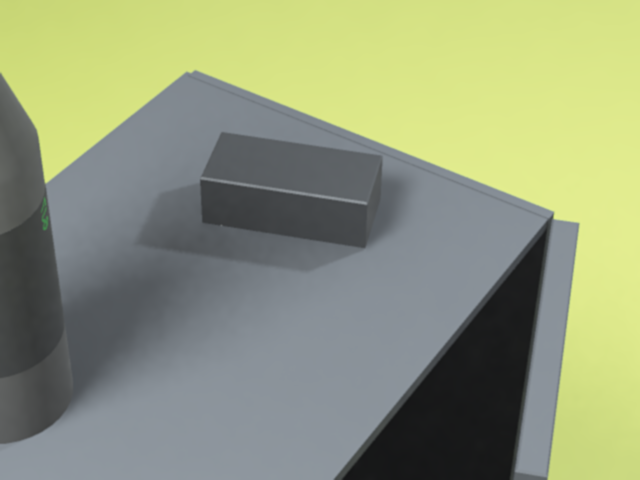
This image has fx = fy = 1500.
How far into the scene is the box at 291,189, counting from the camera? 72.7 cm
How far into the scene is pixel 483,358, counting from the camera? 84.5 cm
How far into the scene is pixel 65,427, counting from the camera? 64.9 cm
How far into the scene is pixel 2,156, counting from the camera? 55.4 cm
How far into the scene is pixel 594,467, counting from the camera? 134.4 cm
How far into the scene is pixel 353,252, counting from the camera? 73.7 cm
For my depth test, please say which of pixel 26,299 and pixel 359,476 is the farther object. pixel 359,476
